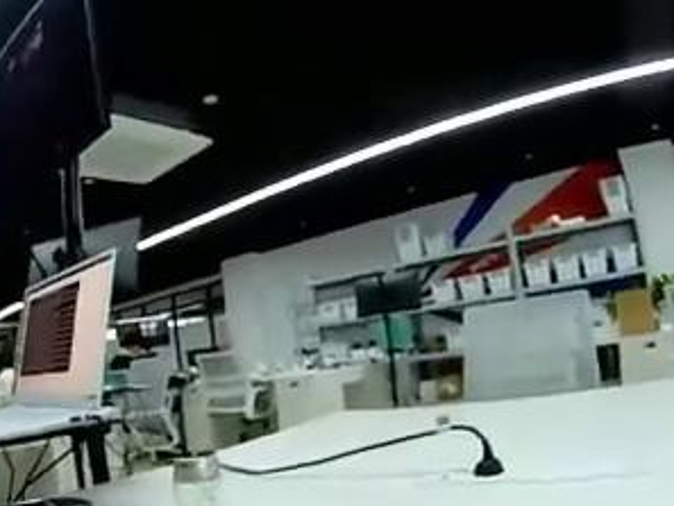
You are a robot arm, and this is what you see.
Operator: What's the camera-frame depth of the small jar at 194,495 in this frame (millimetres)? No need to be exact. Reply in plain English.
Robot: Looking through the camera, the small jar at 194,495 is about 375mm away.
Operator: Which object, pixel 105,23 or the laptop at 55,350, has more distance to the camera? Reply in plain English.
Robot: Of pixel 105,23 and the laptop at 55,350, the one with the larger depth is pixel 105,23.
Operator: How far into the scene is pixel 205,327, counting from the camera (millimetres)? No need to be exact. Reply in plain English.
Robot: Seen from the camera, pixel 205,327 lies at a depth of 5178mm.
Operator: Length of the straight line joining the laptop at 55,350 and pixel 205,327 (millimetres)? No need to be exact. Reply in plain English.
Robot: The distance of the laptop at 55,350 from pixel 205,327 is about 4652mm.
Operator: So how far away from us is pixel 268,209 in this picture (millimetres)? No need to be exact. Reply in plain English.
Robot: From the viewpoint of this photo, pixel 268,209 is 5303mm away.
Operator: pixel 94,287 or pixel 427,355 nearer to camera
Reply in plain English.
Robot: From the camera's viewpoint, the closer of pixel 94,287 and pixel 427,355 is pixel 94,287.
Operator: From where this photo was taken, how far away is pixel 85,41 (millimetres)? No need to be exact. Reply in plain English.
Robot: Pixel 85,41 appears at a camera distance of 579mm.
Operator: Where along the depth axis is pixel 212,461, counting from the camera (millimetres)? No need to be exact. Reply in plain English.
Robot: From the viewpoint of this photo, pixel 212,461 is 397mm away.
